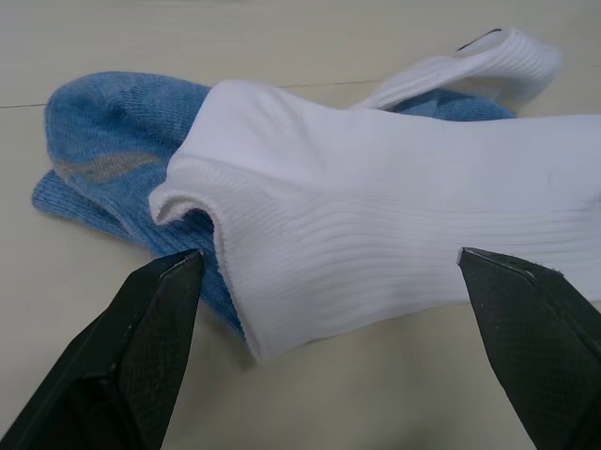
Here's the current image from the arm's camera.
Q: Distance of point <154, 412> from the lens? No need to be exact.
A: The camera is 67 millimeters from point <154, 412>.
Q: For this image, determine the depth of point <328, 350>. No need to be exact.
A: That's 111 millimeters.
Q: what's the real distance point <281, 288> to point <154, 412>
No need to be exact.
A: 43 millimeters
